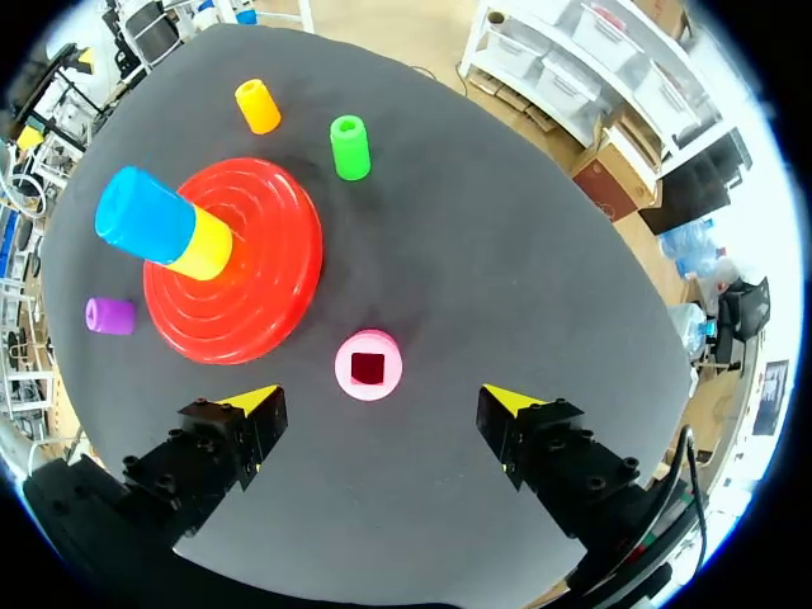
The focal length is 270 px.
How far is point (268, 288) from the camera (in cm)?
16.8
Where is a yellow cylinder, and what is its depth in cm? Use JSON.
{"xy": [204, 259], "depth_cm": 14.3}
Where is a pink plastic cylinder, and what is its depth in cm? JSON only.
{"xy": [368, 358], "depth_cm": 13.6}
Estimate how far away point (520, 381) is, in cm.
18.5
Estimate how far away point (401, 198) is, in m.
0.20
